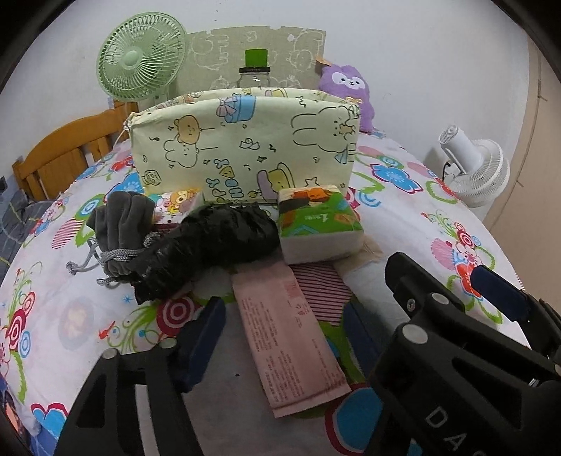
<question>Can you measure the yellow cartoon fabric bin near (245, 147) to the pink packet near (286, 337), in centimetres? Roughly is fine.</question>
<answer>13 centimetres</answer>
<question>Can you measure the small cartoon tissue pack near (179, 207) to the grey drawstring pouch near (119, 227), in centimetres? Roughly is fine.</question>
<answer>5 centimetres</answer>
<question>Can you measure the point at (259, 102) to the green tissue pack near (315, 220), in centimetres? Roughly is fine.</question>
<answer>9 centimetres</answer>
<question>Can you measure the point at (237, 303) to the point at (215, 419), in centimetres? Roughly is fine.</question>
<answer>7 centimetres</answer>
<question>Can you measure the point at (388, 107) to the point at (101, 196), in centimetres? Roughly is fine.</question>
<answer>75 centimetres</answer>
<question>Can you measure the point at (218, 216) to the point at (113, 155), in centimetres? Roughly is fine.</question>
<answer>44 centimetres</answer>
<question>What's the z-distance of the pink packet near (286, 337) from the camera, in centimetres? Roughly is fine.</question>
<answer>10 centimetres</answer>
<question>Tell me whether the grey drawstring pouch near (119, 227) is closer to the camera than the small cartoon tissue pack near (179, 207). (yes/no)</question>
<answer>yes</answer>
